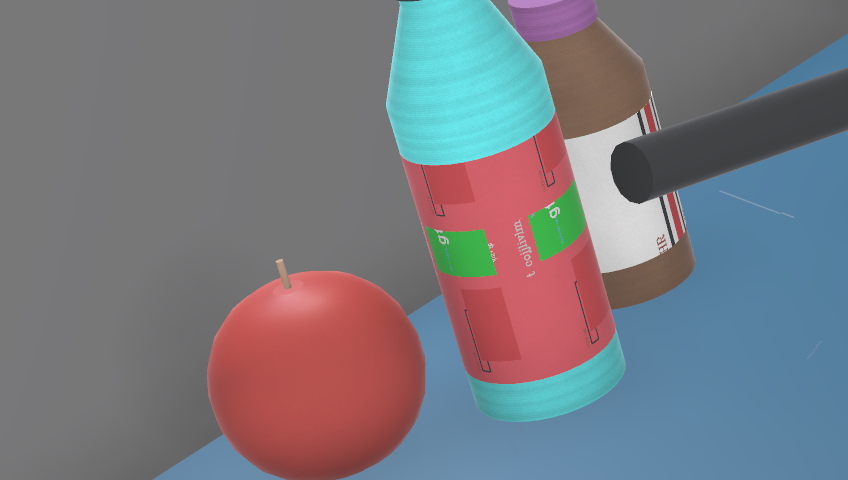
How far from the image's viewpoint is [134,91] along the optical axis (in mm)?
994

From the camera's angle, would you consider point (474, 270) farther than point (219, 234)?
No

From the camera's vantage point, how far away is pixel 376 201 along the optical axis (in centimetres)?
107.1

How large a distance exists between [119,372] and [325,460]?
94mm

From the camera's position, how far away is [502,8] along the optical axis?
1098mm

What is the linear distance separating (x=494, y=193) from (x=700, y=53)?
24.8 centimetres

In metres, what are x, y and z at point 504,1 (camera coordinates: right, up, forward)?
(0.031, 0.091, 1.098)

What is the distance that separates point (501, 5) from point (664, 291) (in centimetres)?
13.4

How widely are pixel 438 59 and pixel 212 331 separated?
15.3 centimetres

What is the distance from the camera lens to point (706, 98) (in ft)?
3.86

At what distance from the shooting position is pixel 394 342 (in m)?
0.96

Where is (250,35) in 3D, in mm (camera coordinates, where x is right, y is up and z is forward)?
(-62, 73, 1023)

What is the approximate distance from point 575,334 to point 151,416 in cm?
15.7

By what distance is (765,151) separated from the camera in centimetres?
100.7

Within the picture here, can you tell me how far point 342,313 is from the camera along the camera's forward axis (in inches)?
37.47

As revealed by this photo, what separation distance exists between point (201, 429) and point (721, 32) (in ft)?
0.95

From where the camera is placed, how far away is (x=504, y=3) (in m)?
1.10

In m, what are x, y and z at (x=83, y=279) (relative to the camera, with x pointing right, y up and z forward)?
(-0.117, -0.014, 0.991)

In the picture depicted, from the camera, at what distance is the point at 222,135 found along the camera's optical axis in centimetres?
102.1

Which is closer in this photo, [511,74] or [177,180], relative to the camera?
[511,74]
